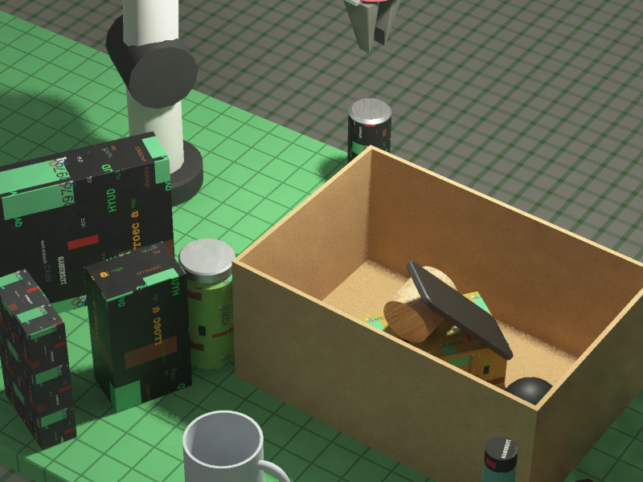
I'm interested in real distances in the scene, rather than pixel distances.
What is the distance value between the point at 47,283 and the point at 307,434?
1.183 ft

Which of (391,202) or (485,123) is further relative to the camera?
(485,123)

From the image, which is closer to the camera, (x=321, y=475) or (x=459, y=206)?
(x=321, y=475)

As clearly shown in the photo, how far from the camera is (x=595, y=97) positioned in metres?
3.710

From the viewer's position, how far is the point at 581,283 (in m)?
2.037

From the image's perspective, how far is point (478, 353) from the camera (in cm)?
202.2

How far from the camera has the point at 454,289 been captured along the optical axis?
200.8 centimetres

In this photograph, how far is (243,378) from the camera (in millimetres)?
2071

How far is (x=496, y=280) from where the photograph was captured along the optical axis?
6.946 ft

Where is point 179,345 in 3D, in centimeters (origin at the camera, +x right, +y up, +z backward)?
(-15.6, -11.4, -201.8)

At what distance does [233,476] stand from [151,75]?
56.6 cm

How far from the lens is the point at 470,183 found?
11.446 ft

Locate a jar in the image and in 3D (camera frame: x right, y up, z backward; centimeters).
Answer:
(210,301), at (-12.2, -6.6, -201.4)

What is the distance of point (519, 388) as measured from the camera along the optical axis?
6.298 ft

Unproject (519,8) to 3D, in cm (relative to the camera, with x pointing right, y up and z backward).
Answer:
(42.7, 50.1, -396.4)

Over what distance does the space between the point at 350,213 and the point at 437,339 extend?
8.09 inches

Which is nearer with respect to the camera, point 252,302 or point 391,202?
point 252,302

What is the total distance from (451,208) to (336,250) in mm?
149
